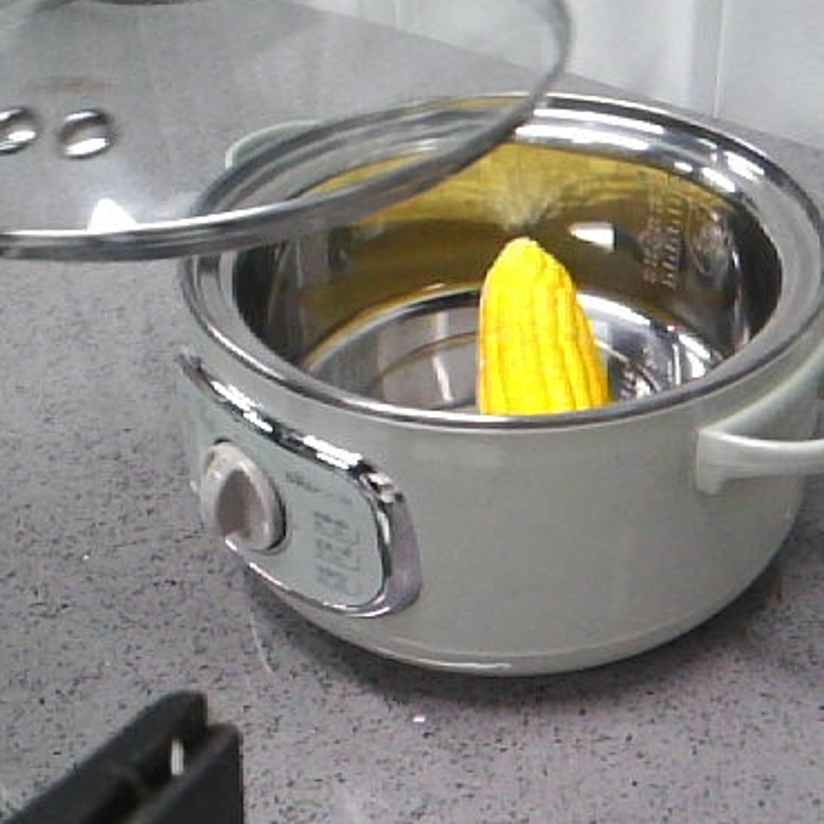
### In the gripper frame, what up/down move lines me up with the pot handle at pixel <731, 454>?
1.8 inches down

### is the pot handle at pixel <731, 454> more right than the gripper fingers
Yes

